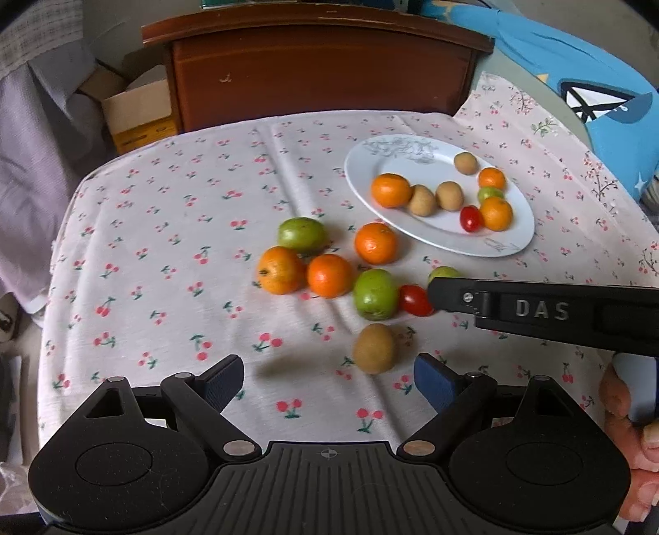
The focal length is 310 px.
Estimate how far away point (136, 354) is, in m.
0.165
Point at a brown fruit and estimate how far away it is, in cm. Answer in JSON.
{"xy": [375, 348], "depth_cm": 16.3}
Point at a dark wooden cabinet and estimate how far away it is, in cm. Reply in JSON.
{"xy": [321, 78], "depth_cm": 34.0}
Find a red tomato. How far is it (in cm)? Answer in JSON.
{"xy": [414, 300], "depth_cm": 19.3}
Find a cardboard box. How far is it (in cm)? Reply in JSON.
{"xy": [136, 110], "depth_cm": 37.0}
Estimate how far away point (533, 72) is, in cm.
27.7
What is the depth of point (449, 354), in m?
0.183
